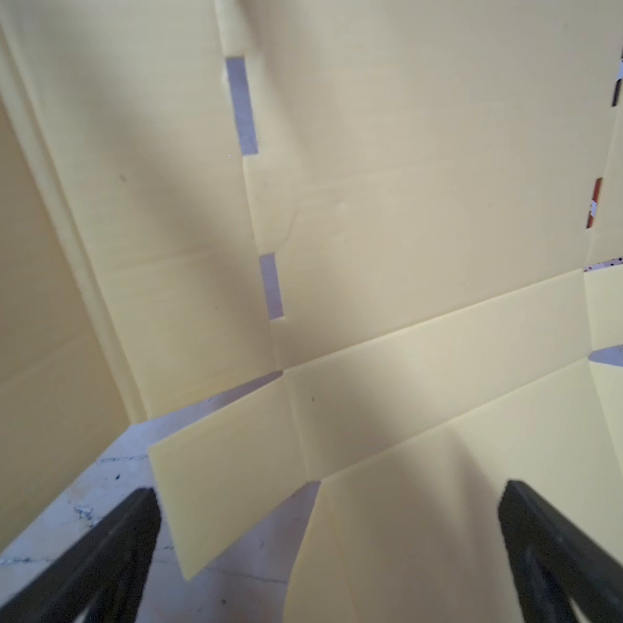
How far sideways must you move the gripper to be aligned with the cardboard at column 43, row 307? Use a full sentence.
The left-right offset of the cardboard at column 43, row 307 with respect to the end effector is 0.059 meters left.
What forward distance along the gripper's axis separates the fingertips from the cardboard at column 43, row 307? Use a full sentence.
The fingertips would draw level with the cardboard at column 43, row 307 after a forward move of 0.007 meters.
quick one: wrist camera frame, up or down for the fingers to point at the cardboard at column 43, row 307
Use a full sentence.
In the gripper's camera frame, the direction toward the cardboard at column 43, row 307 is up.
